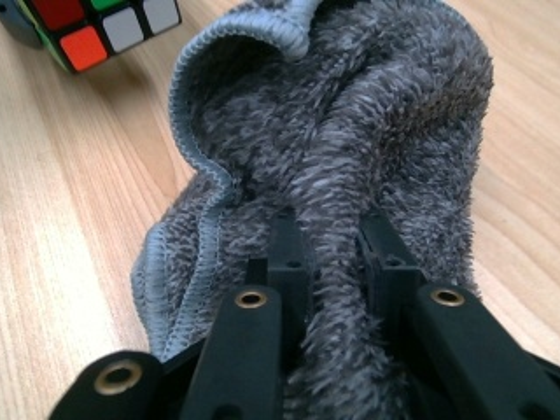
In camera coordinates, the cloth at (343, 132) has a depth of 0.094 m.
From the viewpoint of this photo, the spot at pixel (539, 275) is 0.148 m away.
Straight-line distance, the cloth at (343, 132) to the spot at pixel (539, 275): 0.114 m.
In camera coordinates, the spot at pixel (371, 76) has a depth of 0.099 m.
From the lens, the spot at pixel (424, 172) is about 0.116 m away.
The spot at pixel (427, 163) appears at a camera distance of 0.117 m.
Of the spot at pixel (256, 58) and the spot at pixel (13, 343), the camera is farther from the spot at pixel (13, 343).
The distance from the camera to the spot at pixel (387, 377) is 0.074 m.
